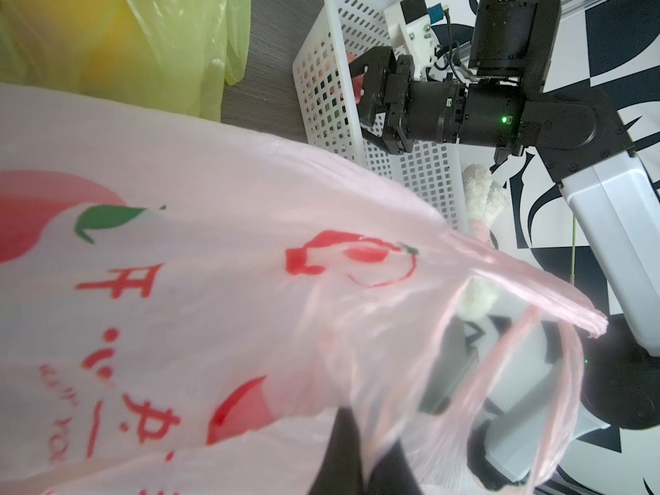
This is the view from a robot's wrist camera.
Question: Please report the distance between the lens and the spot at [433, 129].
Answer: 26.2 cm.

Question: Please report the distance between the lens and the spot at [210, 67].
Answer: 16.2 cm.

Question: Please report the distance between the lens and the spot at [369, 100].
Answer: 24.7 cm.

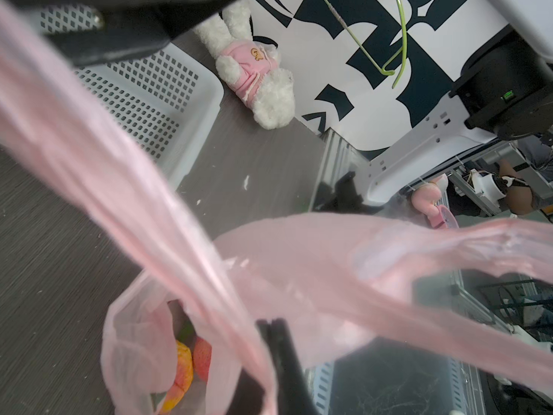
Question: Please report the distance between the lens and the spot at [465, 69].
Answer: 29.9 cm.

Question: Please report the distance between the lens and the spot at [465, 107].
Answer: 29.7 cm.

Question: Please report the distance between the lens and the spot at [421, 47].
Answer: 56.1 cm.

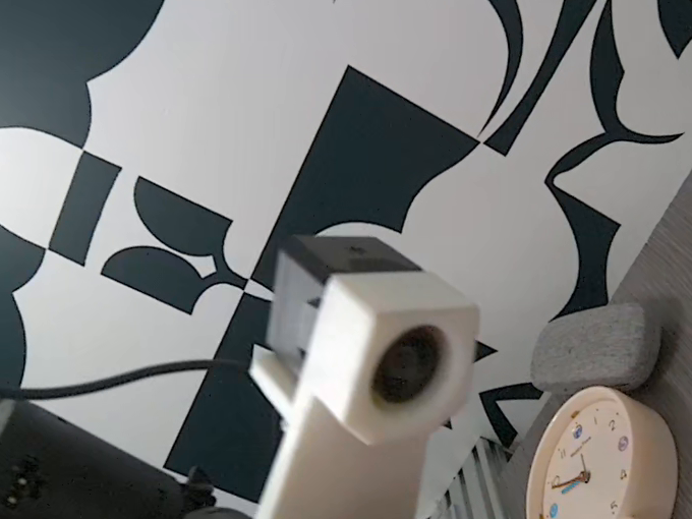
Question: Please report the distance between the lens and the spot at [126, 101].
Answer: 59.5 cm.

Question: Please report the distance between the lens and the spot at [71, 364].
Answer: 67.7 cm.

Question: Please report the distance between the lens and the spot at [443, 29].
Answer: 57.6 cm.

